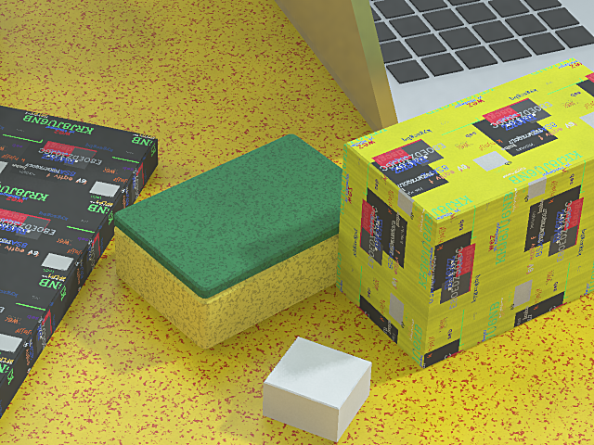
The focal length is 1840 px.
(1) Check whether the distance from the camera to the box at <472, 213> is below 1000 millimetres.
Solution: Yes
(2) Check whether the distance from the camera to the sponge at <235, 240> is below 460 millimetres.
Solution: No
(3) Check whether the distance from the camera to the block at <316, 388> is below 410 millimetres.
Solution: No
(4) Check whether the distance from the camera to the surface at <495, 78> is below 400 millimetres.
Solution: No
(5) Check whether the distance from the camera to the surface at <236, 170> is below 2000 millimetres.
Solution: Yes
